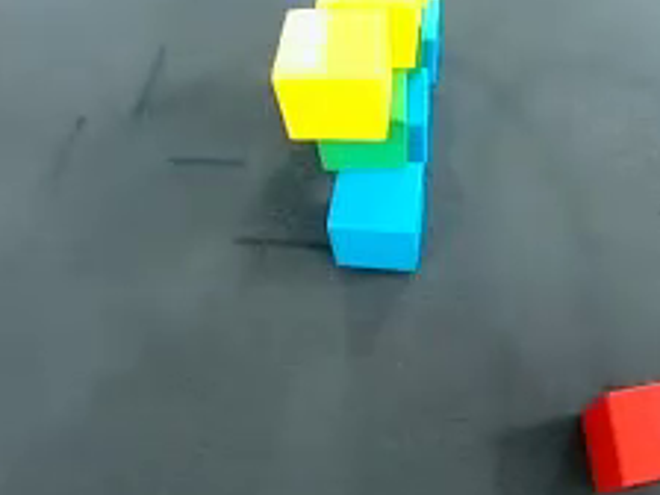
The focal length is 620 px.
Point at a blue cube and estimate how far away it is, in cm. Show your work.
Pixel: (378, 210)
Endpoints: (372, 269), (380, 172)
Size in pixels = sqrt((380 - 372)^2 + (269 - 172)^2) = 97 px
Real size ≈ 3.5 cm
Distance from the camera = focal length * real size / size in pixels = 620 * 3.5 / 97 = 22.4 cm
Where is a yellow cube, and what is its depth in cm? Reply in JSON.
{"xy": [331, 75], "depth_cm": 15.6}
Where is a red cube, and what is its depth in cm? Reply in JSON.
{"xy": [640, 428], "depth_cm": 18.6}
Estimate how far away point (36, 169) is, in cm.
25.5
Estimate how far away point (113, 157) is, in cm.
25.5
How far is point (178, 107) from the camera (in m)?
0.262
